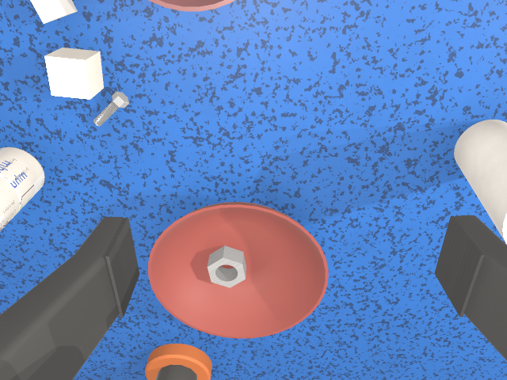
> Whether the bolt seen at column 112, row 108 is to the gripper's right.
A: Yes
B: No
B
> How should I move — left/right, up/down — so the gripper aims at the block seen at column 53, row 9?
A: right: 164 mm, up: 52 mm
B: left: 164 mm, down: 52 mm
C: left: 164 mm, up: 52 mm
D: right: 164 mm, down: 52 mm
C
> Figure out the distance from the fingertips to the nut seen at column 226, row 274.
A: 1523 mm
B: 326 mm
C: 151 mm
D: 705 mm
B
